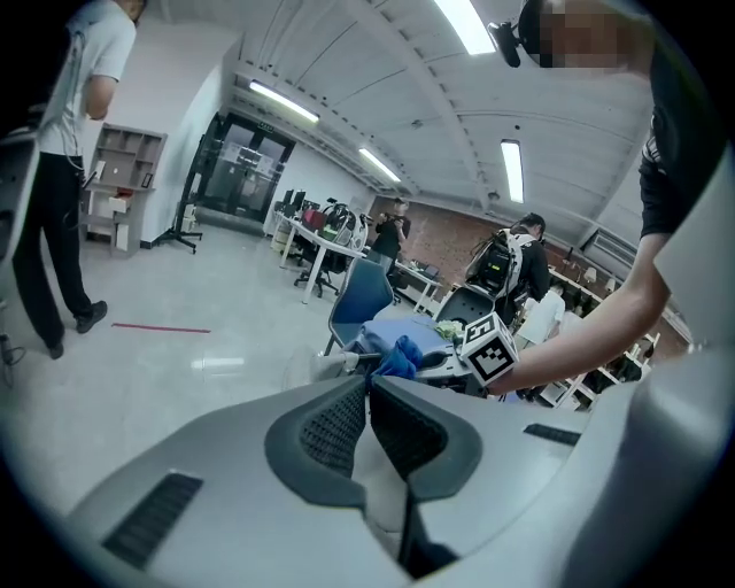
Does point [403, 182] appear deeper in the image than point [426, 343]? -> yes
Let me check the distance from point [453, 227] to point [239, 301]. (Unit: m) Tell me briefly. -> About 4.39 m, straight-line.
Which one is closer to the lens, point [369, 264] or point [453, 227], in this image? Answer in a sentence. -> Pretty sure it's point [369, 264].
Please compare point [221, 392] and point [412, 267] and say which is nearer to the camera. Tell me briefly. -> Looks like point [221, 392].
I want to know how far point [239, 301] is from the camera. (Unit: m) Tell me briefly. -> Maybe 1.44 m.
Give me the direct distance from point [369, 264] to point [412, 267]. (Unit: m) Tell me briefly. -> Around 3.45 m, point to point.
